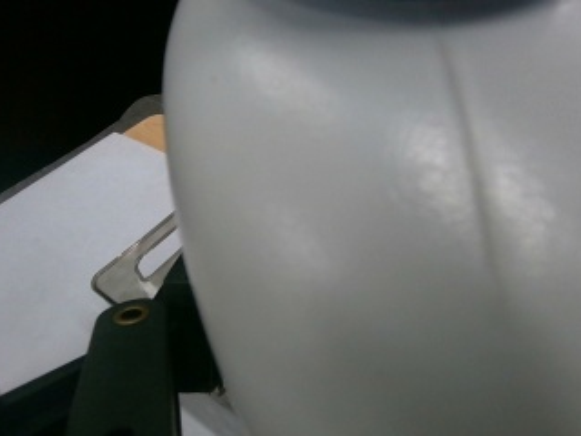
Question: What's the camera's distance to the spot at [9, 344]?
Answer: 35.1 cm

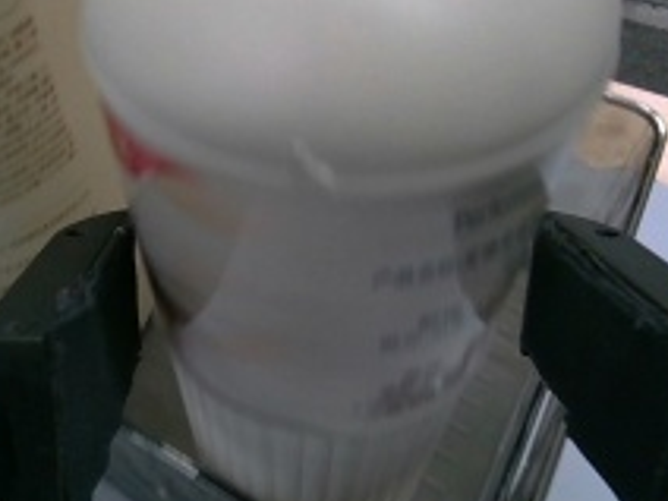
Question: What's the camera's distance to the spot at [61, 222]?
Answer: 15.9 cm

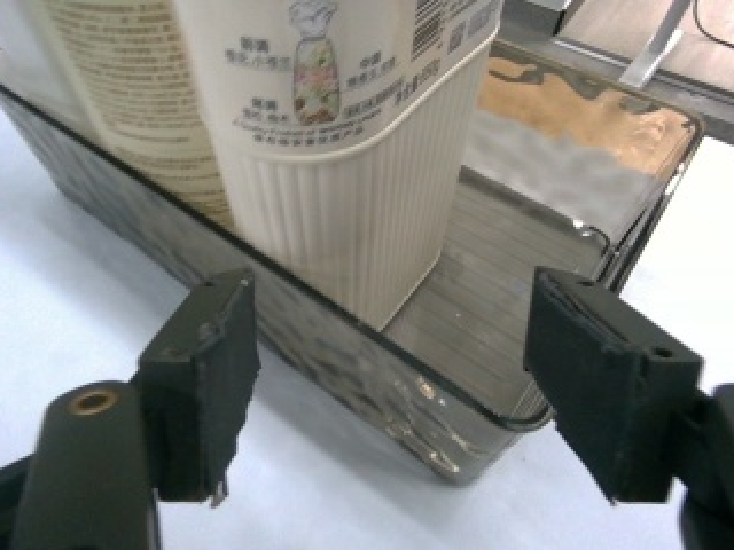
Question: What's the camera's distance to the cream bottle at [347, 173]?
Answer: 12.5 cm

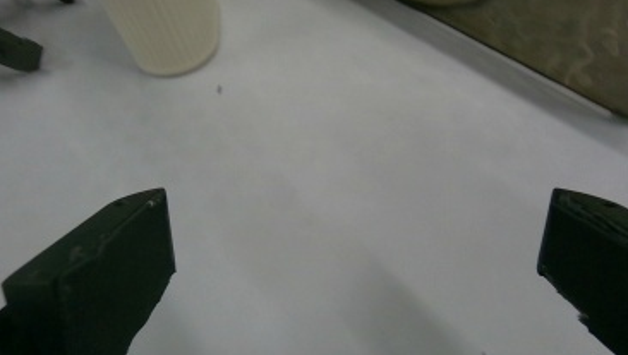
Question: What's the camera's distance to the cream bottle at [160, 19]?
Answer: 21.0 cm

